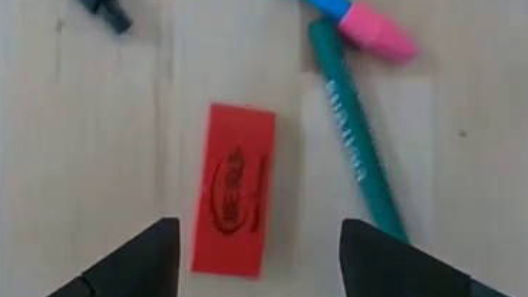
If the pink eraser at 368,27 were pushed sideways until it fit snugly against the red eraser at 230,231, which way would it travel in the photo, left or right?
1) left 2) right
=> 1
A robot computes the horizontal offset from the red eraser at 230,231 to the pink eraser at 368,27 in image pixels, with x increasing rightward. Is that offset negative or positive?
1) positive 2) negative
=> 1
Suppose the wrist-camera picture is spun 180 degrees. Of the red eraser at 230,231 or the pink eraser at 368,27, which ends up closer to the image's bottom?
1) the red eraser 2) the pink eraser
=> 2
